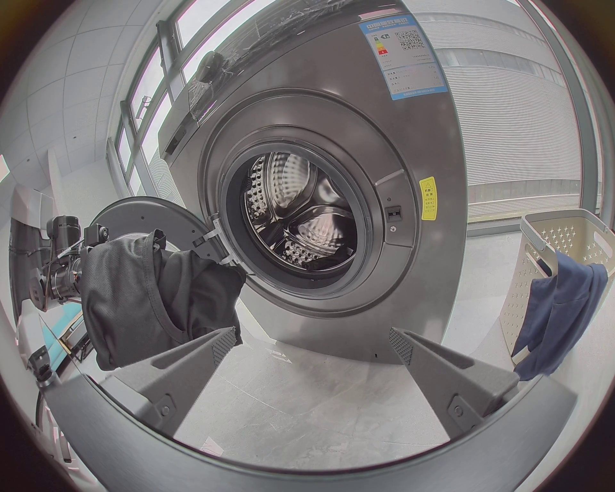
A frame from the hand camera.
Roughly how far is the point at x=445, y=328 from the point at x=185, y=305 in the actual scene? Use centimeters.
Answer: Somewhere around 44.7 cm.
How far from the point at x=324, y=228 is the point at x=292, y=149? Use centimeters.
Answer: I'd say 40.7 cm.
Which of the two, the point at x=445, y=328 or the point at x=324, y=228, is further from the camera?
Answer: It's the point at x=324, y=228.
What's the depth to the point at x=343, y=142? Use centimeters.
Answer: That's 18.8 cm.
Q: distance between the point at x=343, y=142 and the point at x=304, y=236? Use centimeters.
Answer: Somewhere around 47.8 cm.
